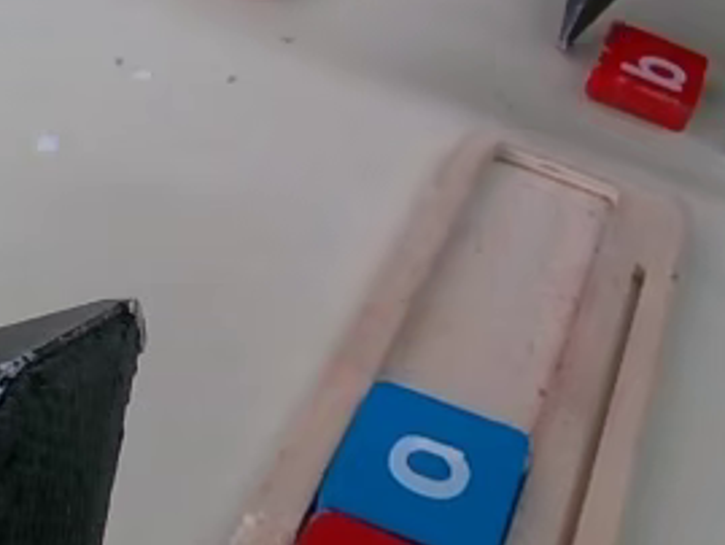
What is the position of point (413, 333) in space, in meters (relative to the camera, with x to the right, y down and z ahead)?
(0.010, 0.012, 0.212)

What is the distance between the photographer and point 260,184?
9.31 inches

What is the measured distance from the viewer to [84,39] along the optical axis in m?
0.266

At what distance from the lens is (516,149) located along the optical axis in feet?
0.859

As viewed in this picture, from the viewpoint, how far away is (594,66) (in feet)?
0.968

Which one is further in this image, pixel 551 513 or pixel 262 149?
pixel 262 149

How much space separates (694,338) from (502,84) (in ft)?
0.317

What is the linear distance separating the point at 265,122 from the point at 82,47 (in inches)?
2.01

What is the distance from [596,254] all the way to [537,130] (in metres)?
0.052

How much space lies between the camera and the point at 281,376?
199 millimetres

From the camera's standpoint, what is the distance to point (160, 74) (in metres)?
0.262

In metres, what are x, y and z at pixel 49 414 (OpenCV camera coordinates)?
(-0.023, 0.011, 0.080)

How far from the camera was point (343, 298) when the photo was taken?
0.711 feet

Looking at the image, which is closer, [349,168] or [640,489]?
[640,489]

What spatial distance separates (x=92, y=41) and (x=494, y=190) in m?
0.106

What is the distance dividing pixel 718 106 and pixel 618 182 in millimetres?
66

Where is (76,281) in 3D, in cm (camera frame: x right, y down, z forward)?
(-5.4, 0.2, 20.5)

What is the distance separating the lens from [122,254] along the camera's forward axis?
0.213m

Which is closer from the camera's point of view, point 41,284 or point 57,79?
point 41,284

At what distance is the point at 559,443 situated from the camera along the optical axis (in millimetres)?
197

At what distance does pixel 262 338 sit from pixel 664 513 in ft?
0.267
